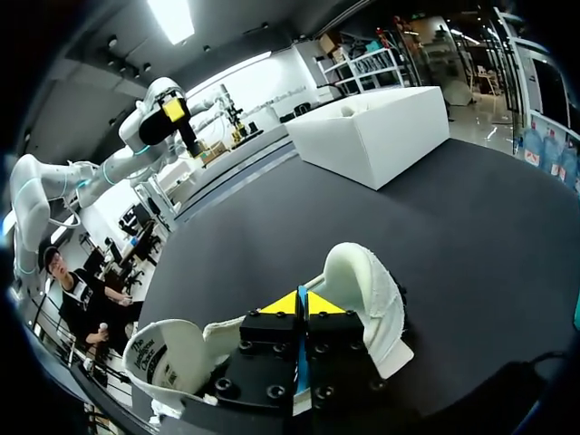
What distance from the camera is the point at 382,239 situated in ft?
0.789

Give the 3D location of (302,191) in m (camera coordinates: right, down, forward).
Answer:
(-0.002, -0.075, 0.448)

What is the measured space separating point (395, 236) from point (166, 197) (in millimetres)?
2086

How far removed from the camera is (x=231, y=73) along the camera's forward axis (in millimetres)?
3237

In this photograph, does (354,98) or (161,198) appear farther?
(161,198)

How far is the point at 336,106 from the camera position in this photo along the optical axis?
0.573m

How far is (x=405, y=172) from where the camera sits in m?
0.327

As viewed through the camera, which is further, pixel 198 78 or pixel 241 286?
pixel 198 78

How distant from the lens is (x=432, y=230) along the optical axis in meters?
0.209

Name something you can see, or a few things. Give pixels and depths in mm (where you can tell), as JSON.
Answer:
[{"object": "white shoebox", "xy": [372, 135], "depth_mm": 267}, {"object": "tongue", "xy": [168, 357]}]

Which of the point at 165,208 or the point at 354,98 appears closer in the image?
the point at 354,98

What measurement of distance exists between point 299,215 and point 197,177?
4.277 metres

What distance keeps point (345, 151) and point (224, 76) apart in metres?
4.804

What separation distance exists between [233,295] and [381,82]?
4532 mm

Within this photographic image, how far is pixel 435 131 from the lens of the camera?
0.320m

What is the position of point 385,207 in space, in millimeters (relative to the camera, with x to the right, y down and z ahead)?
(132, -24, 283)

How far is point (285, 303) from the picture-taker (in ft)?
0.322

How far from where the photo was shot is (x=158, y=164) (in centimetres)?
126.9
